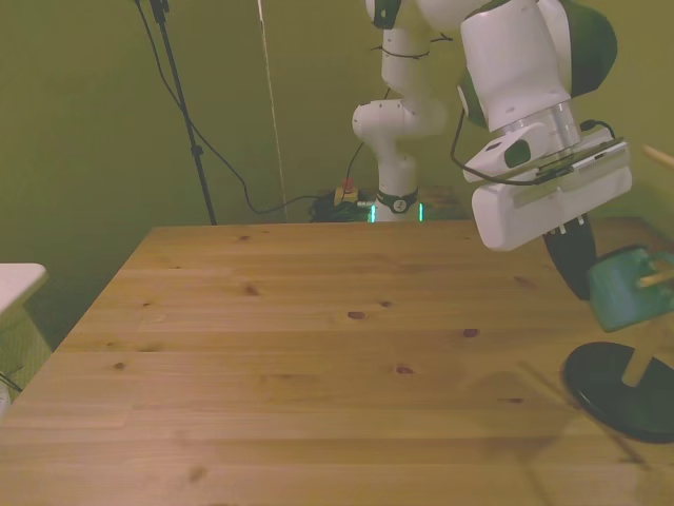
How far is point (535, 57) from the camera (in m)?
0.413
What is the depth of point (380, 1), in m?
0.764
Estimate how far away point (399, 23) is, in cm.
80.1
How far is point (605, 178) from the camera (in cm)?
46.9
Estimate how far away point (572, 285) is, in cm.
48.5
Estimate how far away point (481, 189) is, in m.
0.444
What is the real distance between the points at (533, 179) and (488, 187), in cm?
5.3
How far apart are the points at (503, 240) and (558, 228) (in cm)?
7.8
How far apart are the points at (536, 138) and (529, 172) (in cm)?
3.4
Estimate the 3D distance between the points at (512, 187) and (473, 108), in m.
0.128
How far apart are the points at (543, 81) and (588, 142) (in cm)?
9.8
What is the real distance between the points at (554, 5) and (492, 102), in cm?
19.7
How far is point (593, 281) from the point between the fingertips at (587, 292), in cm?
1.7
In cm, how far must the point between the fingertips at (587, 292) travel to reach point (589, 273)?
2.5
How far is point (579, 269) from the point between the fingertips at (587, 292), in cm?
3.7
